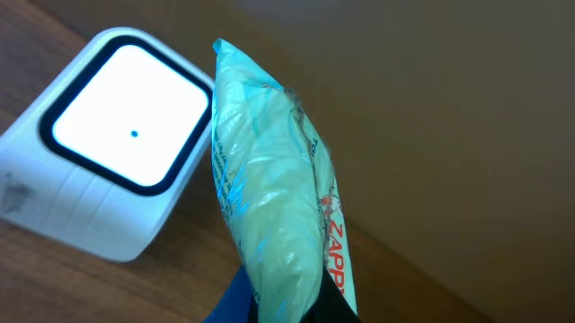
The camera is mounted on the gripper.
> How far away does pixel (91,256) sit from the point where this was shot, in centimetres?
19.2
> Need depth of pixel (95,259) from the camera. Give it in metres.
0.193
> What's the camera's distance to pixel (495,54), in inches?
7.7
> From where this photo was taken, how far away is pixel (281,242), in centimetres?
7.0
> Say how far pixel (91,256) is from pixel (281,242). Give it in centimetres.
18.2
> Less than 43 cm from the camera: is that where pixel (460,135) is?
Yes.
